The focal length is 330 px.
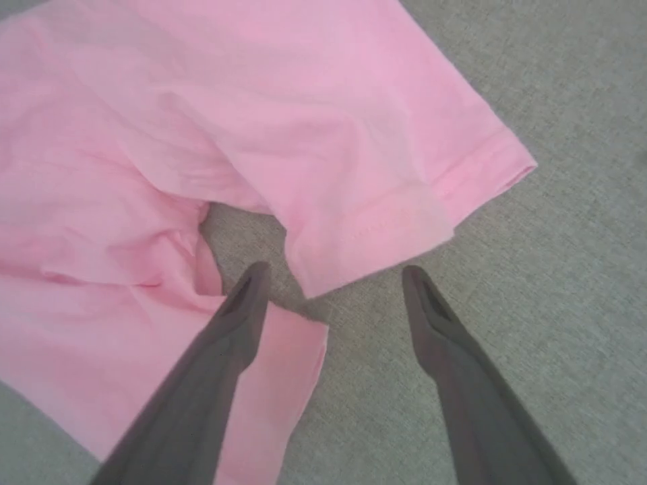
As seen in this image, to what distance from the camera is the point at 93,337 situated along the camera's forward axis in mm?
141

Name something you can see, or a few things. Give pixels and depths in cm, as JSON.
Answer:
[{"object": "garment", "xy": [127, 155], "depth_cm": 12.9}]

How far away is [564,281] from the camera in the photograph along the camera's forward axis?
142mm

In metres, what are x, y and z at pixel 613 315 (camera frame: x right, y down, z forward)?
(0.124, 0.031, 0.139)

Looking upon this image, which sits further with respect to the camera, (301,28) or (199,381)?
(301,28)

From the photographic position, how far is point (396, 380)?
0.14 m

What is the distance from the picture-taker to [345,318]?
5.88 inches

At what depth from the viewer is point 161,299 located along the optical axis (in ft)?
0.45

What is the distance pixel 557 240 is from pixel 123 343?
0.19 meters

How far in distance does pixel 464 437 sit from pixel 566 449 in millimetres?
113

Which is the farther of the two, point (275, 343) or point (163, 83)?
point (275, 343)

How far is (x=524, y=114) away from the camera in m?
0.15

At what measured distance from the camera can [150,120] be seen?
0.12 m

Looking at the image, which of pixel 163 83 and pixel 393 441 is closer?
pixel 163 83

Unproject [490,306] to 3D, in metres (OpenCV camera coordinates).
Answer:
(0.073, 0.028, 0.144)

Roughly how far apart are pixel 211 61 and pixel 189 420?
11.7 centimetres

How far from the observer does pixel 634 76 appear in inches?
5.89
